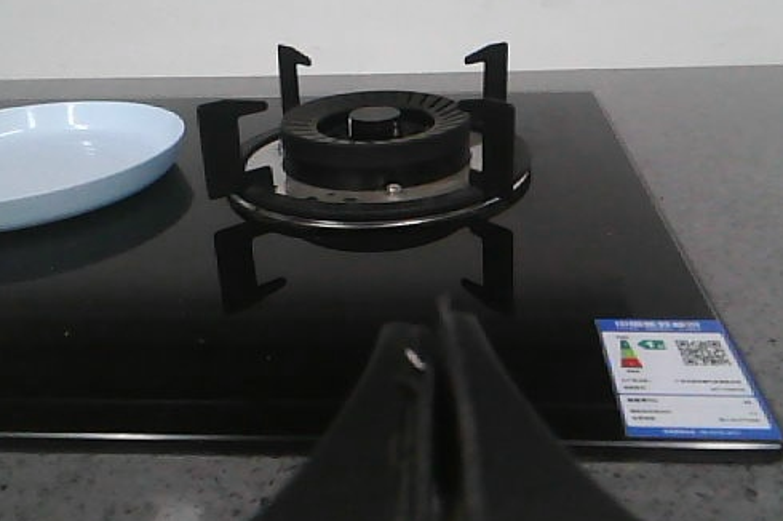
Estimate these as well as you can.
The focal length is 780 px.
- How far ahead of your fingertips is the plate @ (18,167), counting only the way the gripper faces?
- Around 13.7 in forward.
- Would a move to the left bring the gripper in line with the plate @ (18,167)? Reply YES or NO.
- YES.
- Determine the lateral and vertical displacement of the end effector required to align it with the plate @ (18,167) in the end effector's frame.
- It's 9.7 in left and 3.9 in down.
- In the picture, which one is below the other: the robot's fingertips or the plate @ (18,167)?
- In the picture, the robot's fingertips are below the plate @ (18,167).
